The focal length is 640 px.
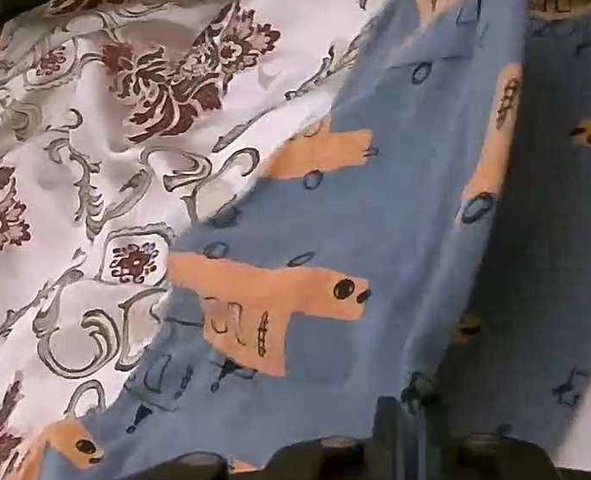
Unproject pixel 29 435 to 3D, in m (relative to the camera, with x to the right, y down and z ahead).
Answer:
(-0.153, 0.107, 0.325)

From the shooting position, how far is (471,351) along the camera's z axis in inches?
7.37

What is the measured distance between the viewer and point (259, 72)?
1.419 ft

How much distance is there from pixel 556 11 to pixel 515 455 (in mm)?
248

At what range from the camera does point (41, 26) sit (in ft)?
2.12

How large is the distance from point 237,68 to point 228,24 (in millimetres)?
43

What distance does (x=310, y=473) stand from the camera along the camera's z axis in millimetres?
89

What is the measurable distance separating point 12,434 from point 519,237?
29.8cm

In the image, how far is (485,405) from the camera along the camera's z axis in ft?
0.57

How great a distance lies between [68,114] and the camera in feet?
1.74

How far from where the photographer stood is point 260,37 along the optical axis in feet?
1.47

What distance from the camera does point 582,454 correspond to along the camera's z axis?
0.15 meters

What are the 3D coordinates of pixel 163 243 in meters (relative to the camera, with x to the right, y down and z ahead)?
(-0.079, 0.002, 0.374)

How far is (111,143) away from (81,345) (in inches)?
7.82

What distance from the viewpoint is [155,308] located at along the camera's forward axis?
1.069ft

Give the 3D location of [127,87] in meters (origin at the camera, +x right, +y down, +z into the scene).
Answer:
(-0.147, -0.130, 0.522)
